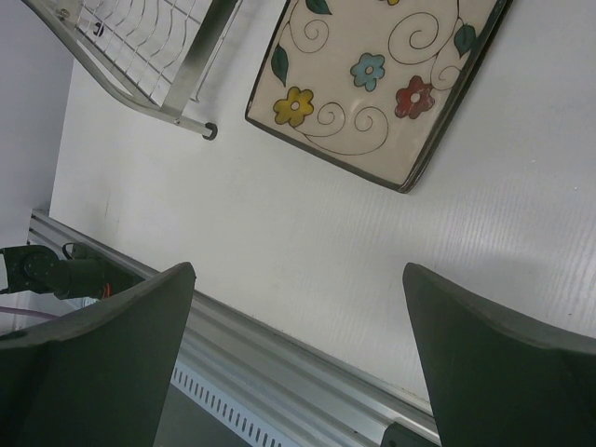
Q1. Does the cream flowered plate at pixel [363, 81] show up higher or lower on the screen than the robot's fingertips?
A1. higher

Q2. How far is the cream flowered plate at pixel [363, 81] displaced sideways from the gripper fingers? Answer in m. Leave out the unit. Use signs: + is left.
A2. -0.063

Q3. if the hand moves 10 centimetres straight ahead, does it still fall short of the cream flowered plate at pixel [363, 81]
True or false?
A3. true

